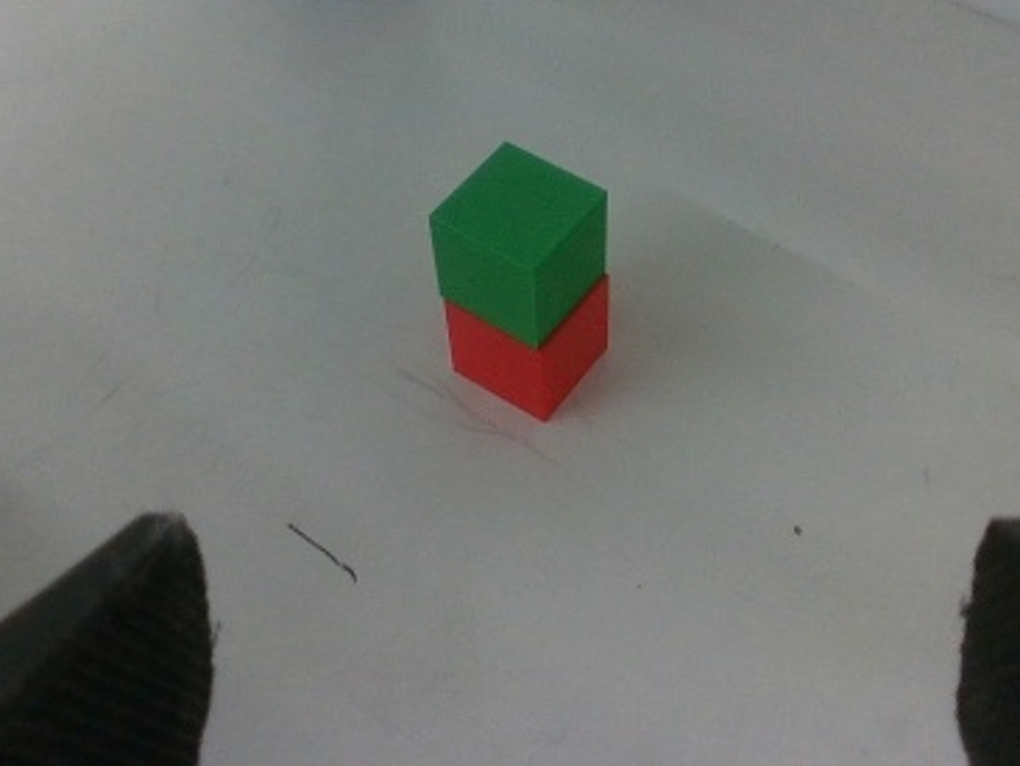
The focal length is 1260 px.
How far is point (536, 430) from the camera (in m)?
0.542
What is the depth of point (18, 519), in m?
0.520
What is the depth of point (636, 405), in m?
0.550
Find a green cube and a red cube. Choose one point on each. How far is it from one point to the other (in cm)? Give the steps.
Green cube: at (519, 240), depth ≈ 47.3 cm
Red cube: at (528, 352), depth ≈ 51.2 cm
Difference across the image ≈ 4.5 cm
Depth difference = 51.2 - 47.3 = 3.9 cm
Total distance = √(difference across the image² + depth difference²) = √(4.5² + 3.9²) = 6.0 cm
